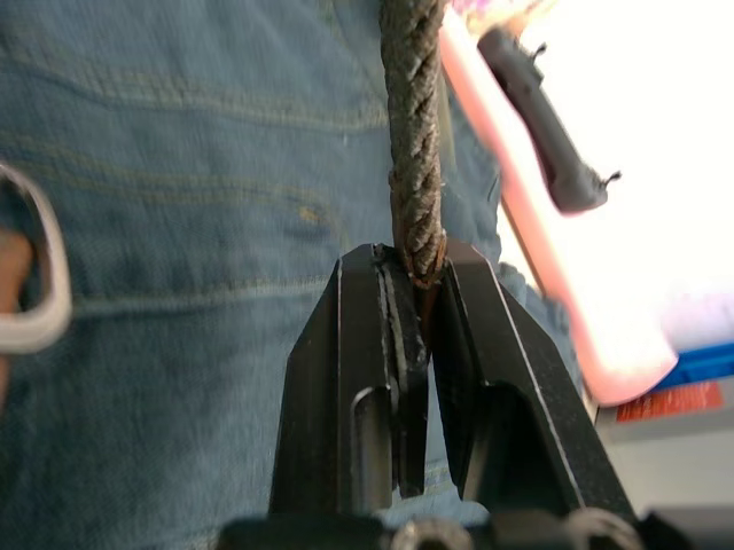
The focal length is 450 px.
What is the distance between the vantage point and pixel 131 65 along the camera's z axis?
150 mm

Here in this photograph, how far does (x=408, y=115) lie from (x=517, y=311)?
0.114ft

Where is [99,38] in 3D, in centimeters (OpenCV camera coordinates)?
(-8.7, -7.4, 14.4)

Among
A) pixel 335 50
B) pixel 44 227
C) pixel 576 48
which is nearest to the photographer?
pixel 44 227

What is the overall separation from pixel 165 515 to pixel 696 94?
58.5 cm

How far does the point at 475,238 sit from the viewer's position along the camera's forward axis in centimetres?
30.8

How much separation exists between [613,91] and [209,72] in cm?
48.6

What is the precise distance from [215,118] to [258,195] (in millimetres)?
33

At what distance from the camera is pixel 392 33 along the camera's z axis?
0.232 ft

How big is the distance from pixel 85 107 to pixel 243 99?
6.8 cm

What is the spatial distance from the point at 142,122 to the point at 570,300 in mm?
390

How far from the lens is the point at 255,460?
129 millimetres

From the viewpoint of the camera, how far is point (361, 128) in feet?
0.820

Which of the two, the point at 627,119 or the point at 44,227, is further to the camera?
the point at 627,119

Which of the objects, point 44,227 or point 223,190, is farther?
point 223,190

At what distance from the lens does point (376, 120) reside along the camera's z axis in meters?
0.265

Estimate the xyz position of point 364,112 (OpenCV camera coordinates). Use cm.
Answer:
(-0.3, -8.9, 25.9)

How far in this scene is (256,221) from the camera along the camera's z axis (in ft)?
0.534

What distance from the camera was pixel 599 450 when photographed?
0.187 ft

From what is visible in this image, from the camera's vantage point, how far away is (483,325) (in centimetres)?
6.5

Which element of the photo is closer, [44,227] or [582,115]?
[44,227]

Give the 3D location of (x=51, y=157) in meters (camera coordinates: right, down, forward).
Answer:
(-0.085, -0.030, 0.120)

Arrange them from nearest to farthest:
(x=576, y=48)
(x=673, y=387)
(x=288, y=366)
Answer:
(x=288, y=366), (x=673, y=387), (x=576, y=48)
